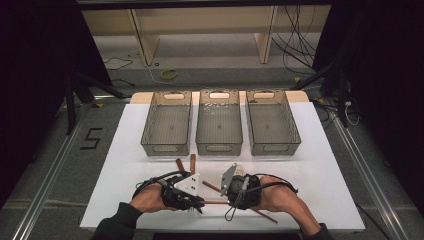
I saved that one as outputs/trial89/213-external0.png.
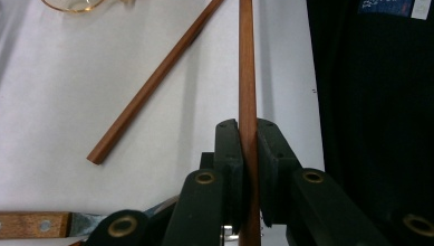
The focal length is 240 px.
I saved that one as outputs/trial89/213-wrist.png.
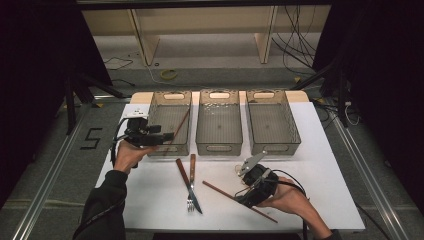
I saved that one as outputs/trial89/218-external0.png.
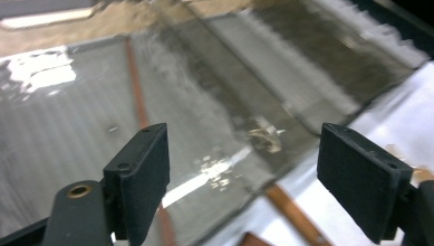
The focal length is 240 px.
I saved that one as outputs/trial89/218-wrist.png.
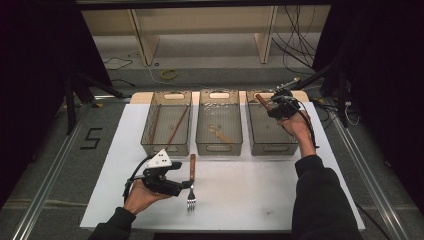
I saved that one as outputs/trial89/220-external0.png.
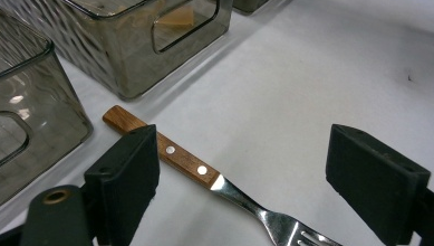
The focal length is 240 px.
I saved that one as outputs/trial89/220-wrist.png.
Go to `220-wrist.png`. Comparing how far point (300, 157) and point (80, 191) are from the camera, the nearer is point (80, 191).
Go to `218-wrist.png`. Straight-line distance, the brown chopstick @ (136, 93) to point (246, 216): 16.5 centimetres.
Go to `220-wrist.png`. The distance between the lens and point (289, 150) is 19.0 centimetres.
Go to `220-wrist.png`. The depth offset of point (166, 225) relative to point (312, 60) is -11.1 centimetres.
